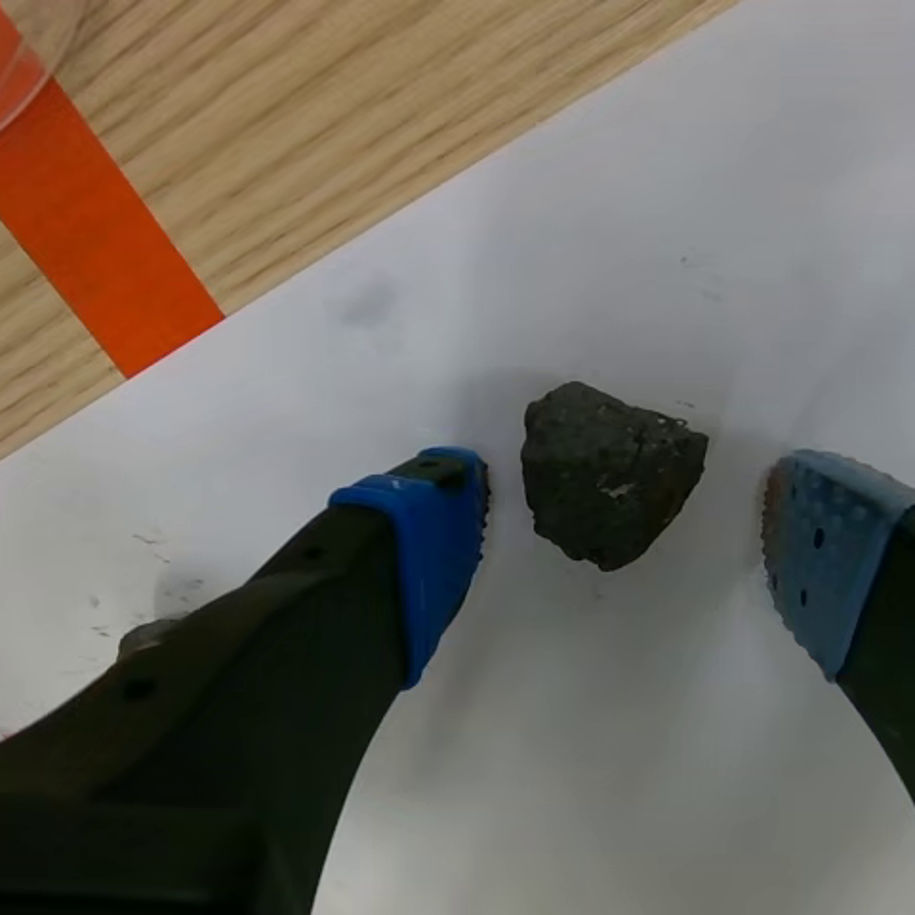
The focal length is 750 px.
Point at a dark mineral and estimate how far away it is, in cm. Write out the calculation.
Position in the image: (612, 473)
Endpoints: (521, 451), (681, 509)
Size in pixels = √((681 − 521)² + (509 − 451)²) = 170 px
Physical size ≈ 2.4 cm
Distance = focal length × physical size / size in pixels = 750 × 2.4 / 170 = 10.6 cm
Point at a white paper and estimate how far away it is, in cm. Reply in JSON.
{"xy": [841, 229], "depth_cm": 10.0}
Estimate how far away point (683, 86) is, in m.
0.09
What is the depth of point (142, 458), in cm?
11.9
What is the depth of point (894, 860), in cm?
15.0
